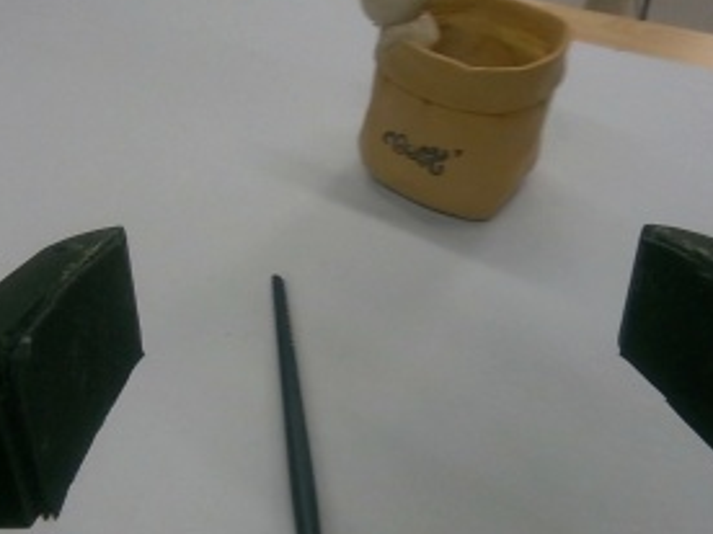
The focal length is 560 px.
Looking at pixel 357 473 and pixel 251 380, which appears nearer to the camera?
pixel 357 473

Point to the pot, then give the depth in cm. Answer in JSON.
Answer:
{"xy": [466, 101], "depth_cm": 21.8}

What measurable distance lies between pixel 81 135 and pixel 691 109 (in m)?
0.348

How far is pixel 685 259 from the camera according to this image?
84 millimetres

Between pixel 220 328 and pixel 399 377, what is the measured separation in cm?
7.3

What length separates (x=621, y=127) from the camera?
1.022 ft

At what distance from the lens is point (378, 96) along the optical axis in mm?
246

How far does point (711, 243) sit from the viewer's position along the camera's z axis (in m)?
0.087

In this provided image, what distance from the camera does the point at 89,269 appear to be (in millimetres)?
79

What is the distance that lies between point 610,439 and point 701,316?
0.122 metres

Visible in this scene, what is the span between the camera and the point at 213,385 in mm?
205

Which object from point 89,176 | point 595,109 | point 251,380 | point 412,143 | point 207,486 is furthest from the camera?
point 595,109

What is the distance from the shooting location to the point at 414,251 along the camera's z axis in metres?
0.250

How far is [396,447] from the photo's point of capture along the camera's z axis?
7.38 inches

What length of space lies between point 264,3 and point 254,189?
0.228 meters

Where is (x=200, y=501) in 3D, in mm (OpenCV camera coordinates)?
(-50, 75, 176)

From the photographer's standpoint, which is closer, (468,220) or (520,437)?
(520,437)

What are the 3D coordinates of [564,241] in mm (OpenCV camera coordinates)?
(92, -12, 252)
